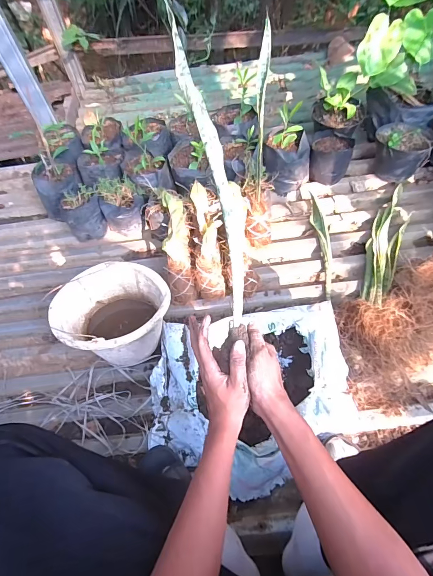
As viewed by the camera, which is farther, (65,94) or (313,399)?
(65,94)

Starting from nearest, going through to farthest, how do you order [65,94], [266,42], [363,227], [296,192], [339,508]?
1. [339,508]
2. [266,42]
3. [363,227]
4. [296,192]
5. [65,94]

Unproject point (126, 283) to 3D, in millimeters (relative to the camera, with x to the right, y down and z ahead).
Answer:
(-219, -10, 798)

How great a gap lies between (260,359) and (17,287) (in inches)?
32.67

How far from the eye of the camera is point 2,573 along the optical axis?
0.34m

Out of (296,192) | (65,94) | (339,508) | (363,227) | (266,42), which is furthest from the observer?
(65,94)

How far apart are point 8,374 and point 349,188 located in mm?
1133

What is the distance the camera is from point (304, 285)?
0.89 m

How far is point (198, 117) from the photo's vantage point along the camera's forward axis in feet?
1.35

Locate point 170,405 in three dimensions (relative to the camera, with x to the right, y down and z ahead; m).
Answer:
(-0.101, 0.260, 0.721)

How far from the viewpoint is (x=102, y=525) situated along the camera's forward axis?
0.39m

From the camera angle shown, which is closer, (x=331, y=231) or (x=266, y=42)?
(x=266, y=42)

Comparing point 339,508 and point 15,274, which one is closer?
point 339,508

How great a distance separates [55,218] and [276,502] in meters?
1.02

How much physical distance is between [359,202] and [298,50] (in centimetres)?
101.0

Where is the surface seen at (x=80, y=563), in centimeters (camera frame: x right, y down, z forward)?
(-15.5, 31.3, 37.3)

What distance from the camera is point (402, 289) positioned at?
746mm

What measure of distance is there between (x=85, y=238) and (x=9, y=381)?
0.45 metres

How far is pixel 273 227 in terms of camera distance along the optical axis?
1.02 meters

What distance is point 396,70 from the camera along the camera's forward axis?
0.94 metres

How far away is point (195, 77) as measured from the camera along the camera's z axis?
61.99 inches

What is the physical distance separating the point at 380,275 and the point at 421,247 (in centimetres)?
16.6

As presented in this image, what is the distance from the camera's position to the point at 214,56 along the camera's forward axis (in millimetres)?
1556
